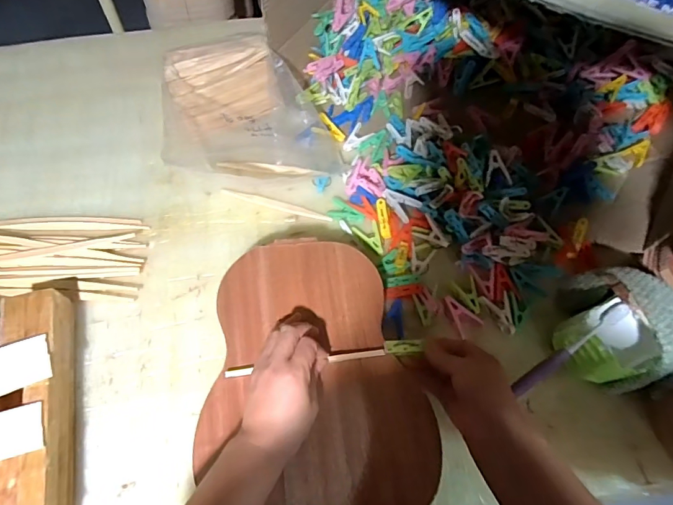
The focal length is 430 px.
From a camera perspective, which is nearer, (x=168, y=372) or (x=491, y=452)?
(x=491, y=452)

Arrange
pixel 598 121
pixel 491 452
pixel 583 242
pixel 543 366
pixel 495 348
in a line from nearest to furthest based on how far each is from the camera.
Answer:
pixel 491 452
pixel 543 366
pixel 495 348
pixel 583 242
pixel 598 121

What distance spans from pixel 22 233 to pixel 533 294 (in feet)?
2.31

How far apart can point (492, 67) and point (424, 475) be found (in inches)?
25.48

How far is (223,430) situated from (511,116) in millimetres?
655

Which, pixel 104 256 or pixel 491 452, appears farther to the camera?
pixel 104 256

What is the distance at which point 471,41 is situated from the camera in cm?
73.5

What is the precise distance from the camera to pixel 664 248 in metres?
0.57

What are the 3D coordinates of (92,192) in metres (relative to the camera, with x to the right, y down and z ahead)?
(-0.370, -0.091, 0.616)

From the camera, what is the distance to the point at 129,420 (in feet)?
1.61

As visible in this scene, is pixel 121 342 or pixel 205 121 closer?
pixel 121 342

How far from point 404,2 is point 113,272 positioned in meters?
0.65

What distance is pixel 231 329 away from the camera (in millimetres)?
488

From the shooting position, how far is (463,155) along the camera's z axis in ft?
2.05

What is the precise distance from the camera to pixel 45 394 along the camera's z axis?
44.0 centimetres

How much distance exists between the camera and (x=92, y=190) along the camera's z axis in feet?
2.03

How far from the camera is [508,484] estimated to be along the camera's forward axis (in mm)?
385

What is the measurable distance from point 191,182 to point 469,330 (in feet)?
1.47

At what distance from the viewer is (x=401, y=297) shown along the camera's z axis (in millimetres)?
568

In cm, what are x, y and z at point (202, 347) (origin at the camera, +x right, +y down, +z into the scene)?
(-17.2, 12.1, 53.4)

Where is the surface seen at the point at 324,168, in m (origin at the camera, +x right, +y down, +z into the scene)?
(-0.021, -0.128, 0.652)

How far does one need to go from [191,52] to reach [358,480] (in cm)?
67.5

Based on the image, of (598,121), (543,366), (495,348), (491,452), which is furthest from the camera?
(598,121)
